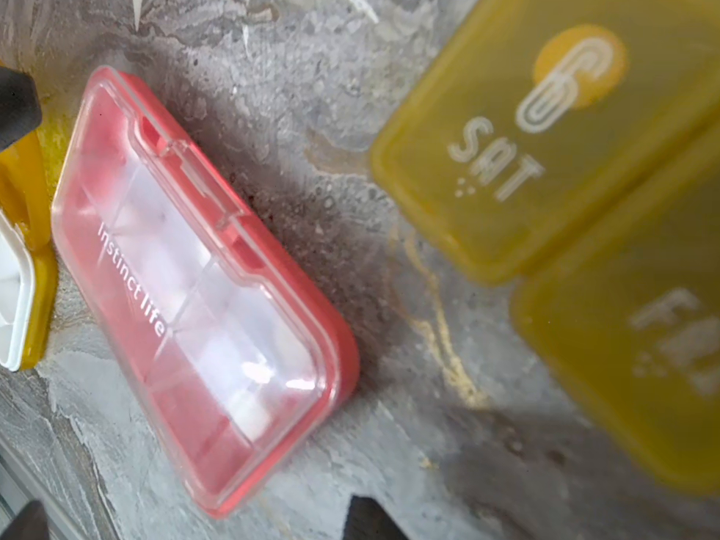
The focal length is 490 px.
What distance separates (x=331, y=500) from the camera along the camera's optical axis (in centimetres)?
13.3

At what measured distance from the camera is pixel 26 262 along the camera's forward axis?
190mm

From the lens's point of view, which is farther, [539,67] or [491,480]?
[491,480]

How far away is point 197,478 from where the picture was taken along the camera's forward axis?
0.421 ft

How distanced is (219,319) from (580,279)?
72 millimetres

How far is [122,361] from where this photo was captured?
14.2cm

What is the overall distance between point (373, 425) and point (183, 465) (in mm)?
53

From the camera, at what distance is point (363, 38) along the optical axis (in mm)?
110

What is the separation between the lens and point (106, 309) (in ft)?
0.470

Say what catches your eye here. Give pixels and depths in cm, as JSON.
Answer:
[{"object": "pink-red pillbox", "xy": [198, 271], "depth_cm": 11.7}]

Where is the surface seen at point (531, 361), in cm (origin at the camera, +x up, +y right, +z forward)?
(-1.5, 2.9, 10.4)

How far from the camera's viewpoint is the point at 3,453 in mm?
273

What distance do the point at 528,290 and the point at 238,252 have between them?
59 mm

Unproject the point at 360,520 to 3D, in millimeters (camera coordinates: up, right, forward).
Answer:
(-41, -1, 93)

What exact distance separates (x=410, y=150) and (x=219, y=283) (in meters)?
0.054

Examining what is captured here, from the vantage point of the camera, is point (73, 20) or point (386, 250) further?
point (73, 20)

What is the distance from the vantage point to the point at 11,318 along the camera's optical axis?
0.196 meters

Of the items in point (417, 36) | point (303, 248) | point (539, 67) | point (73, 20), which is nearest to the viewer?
point (539, 67)
